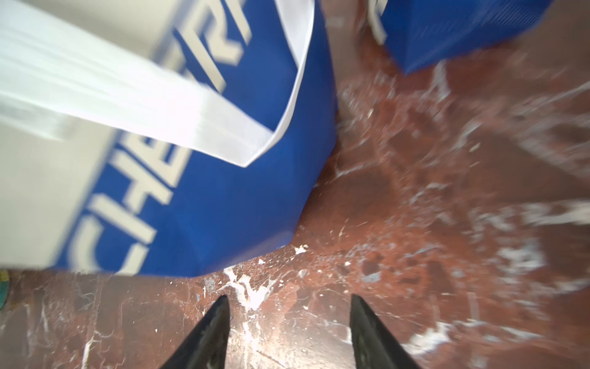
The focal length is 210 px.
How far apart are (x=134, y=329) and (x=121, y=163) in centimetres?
31.5

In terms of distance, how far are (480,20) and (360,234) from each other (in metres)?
0.20

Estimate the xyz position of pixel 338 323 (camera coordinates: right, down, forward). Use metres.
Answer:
(0.050, 0.128, 0.206)

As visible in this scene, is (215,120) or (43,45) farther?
(215,120)

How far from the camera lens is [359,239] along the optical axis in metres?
0.22

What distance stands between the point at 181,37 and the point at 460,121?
249 millimetres

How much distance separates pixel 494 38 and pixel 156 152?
0.30 metres

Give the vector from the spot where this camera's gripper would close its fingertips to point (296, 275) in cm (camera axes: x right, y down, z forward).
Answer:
(0.9, 4.2, 13.5)

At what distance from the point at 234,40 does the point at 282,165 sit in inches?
2.93

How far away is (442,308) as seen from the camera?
0.18 meters

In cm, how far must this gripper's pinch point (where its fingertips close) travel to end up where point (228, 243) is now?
6.2

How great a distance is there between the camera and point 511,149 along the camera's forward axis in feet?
0.62

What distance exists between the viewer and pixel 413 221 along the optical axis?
0.667 feet

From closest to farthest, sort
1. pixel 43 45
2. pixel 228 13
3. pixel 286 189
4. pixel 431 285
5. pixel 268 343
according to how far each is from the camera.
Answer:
pixel 43 45, pixel 228 13, pixel 286 189, pixel 431 285, pixel 268 343

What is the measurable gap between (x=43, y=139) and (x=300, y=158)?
13.3 cm

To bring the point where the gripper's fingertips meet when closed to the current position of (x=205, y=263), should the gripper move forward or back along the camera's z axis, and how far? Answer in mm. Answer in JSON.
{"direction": "forward", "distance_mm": 37}

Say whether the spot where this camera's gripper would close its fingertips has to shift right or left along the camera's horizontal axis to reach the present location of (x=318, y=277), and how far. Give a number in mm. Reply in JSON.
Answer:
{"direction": "right", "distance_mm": 31}

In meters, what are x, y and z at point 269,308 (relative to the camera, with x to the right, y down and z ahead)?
(-0.021, 0.128, 0.233)

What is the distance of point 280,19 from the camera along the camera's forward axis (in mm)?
117

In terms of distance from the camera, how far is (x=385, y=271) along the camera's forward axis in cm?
20.2

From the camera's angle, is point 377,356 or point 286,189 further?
point 286,189

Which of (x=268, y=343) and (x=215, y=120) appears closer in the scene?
(x=215, y=120)

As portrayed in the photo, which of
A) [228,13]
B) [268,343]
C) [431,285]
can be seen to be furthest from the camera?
[268,343]

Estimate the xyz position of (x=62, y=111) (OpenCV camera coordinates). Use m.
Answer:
(-0.077, -0.024, 0.071)

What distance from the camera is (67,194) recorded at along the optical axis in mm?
80

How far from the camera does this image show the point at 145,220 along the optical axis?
3.96 inches

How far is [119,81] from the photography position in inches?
2.99
